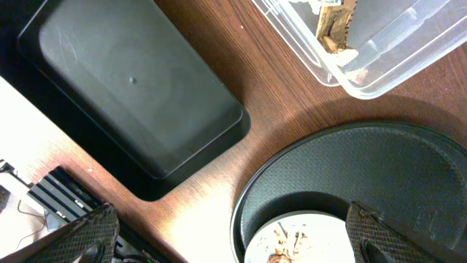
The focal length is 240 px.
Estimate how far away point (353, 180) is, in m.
0.33
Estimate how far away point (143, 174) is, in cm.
34.1
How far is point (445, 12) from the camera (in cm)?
23.3
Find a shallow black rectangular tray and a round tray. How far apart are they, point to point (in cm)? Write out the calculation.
Shallow black rectangular tray: pixel (103, 64), depth ≈ 29.2 cm
Round tray: pixel (390, 165), depth ≈ 32.1 cm
Difference in the image plane ≈ 39.7 cm
Depth difference = 32.1 − 29.2 = 2.9 cm
Total distance = √(difference in the image plane² + depth difference²) = √(39.7² + 2.9²) = 39.8 cm
